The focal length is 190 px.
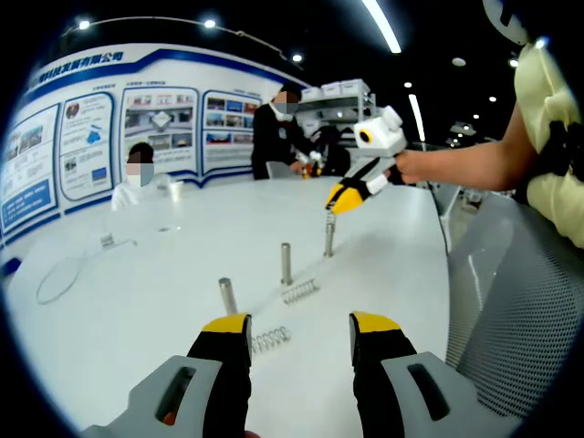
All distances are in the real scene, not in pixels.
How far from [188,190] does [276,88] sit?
2094mm

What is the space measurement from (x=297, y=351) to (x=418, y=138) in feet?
15.246

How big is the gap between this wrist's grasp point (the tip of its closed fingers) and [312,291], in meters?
0.127

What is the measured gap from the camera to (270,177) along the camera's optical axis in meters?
1.520

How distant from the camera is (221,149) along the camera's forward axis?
221.2 cm

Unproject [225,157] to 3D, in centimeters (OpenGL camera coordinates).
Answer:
(-92.1, 86.8, -229.8)

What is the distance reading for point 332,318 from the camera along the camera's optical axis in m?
0.191

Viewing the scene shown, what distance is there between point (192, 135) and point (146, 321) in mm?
2304

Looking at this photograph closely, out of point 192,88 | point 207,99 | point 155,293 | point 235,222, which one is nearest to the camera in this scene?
point 155,293

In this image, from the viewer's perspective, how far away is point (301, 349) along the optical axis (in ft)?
0.504

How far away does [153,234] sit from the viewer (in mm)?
391

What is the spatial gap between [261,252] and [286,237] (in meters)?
0.078

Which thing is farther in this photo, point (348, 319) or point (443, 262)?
point (443, 262)

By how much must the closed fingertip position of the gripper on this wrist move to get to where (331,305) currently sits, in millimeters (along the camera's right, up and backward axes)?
(38, -37, -97)

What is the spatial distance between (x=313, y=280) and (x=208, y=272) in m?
0.159

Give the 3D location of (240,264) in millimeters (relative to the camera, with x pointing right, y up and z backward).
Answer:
(-90, -64, -298)

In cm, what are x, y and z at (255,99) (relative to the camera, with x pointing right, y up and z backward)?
(-60.2, 181.0, -233.7)

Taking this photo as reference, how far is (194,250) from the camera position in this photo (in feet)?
1.092

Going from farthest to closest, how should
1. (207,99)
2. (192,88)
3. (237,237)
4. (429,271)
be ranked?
(207,99)
(192,88)
(237,237)
(429,271)

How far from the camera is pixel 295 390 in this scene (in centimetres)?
11.2

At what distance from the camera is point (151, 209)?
0.630m

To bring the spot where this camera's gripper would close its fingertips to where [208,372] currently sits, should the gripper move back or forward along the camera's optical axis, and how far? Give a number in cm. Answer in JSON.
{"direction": "back", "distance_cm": 6.5}

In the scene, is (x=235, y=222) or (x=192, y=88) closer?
(x=235, y=222)

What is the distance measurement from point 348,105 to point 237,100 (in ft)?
5.007

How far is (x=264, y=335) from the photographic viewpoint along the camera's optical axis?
16.6 cm

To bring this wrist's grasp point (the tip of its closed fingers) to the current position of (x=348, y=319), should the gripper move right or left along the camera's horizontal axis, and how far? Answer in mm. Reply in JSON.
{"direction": "right", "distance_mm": 53}
